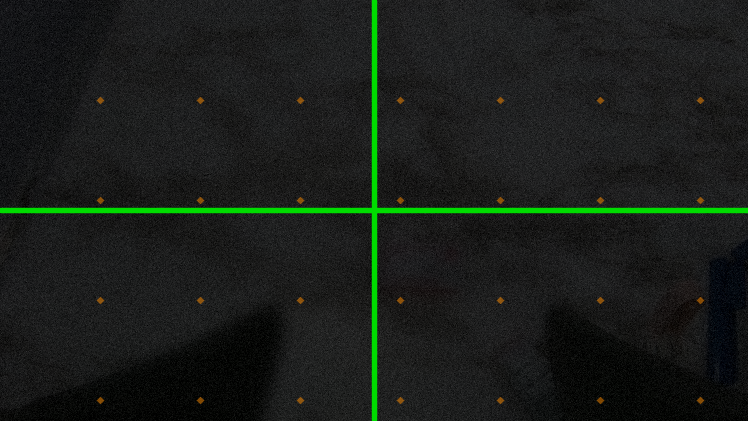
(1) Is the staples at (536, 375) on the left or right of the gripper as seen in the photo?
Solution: right
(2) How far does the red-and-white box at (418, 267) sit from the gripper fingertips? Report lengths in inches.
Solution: 8.3
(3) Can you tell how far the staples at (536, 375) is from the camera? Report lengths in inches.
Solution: 14.1
